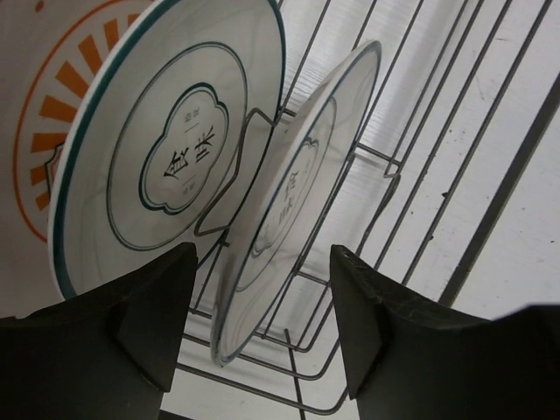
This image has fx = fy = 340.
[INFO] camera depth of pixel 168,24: 12.0 cm
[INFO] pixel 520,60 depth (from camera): 27.9 cm
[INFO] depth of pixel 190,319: 29.8 cm
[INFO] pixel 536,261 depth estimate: 31.7 cm
